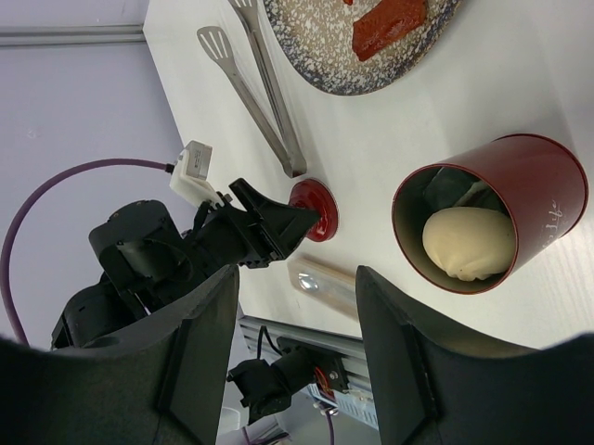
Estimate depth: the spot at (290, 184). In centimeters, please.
52.6 cm
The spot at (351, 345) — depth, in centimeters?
53.2 cm
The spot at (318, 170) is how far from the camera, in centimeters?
46.5 cm
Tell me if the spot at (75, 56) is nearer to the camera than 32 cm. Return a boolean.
false
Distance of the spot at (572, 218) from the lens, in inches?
9.2 in
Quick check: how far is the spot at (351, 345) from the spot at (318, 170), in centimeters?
26.1 cm
